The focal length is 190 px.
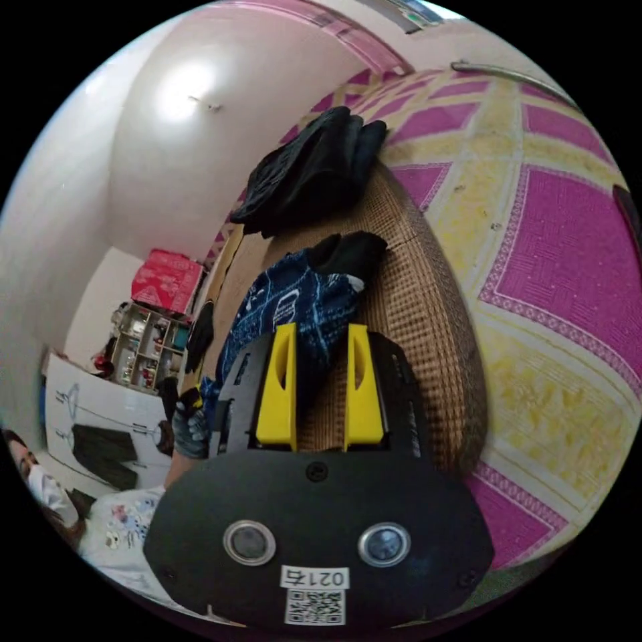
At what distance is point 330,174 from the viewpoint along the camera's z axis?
0.21 meters

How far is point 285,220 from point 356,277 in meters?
0.27

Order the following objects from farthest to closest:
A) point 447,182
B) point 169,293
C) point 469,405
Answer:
point 169,293
point 447,182
point 469,405

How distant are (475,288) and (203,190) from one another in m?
2.47

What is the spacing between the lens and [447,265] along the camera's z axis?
0.465ft

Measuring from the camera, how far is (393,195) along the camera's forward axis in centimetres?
20.7

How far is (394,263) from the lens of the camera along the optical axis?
0.576 feet

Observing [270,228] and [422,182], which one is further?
[270,228]

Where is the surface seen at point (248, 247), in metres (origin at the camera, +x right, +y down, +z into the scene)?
(-0.313, -0.328, 0.724)

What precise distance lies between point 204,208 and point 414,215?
8.081ft

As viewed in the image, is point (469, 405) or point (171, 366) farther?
point (171, 366)

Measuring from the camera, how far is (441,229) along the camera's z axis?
6.04 inches

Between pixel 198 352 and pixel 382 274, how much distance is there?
0.82 m

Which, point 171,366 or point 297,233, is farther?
point 171,366

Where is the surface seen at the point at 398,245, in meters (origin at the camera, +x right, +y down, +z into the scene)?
(0.079, -0.083, 0.178)

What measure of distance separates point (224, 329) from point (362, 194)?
54.6 cm

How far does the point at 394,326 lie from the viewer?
15.7cm

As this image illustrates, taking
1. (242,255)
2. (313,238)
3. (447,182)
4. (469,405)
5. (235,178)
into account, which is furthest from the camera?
(235,178)

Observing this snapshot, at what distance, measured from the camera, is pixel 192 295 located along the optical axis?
2.30 m

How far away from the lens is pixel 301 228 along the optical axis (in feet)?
1.19

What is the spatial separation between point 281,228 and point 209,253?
8.375ft

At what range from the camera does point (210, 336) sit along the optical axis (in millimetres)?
683

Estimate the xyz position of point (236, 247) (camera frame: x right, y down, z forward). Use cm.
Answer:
(-52.6, -47.4, 102.9)
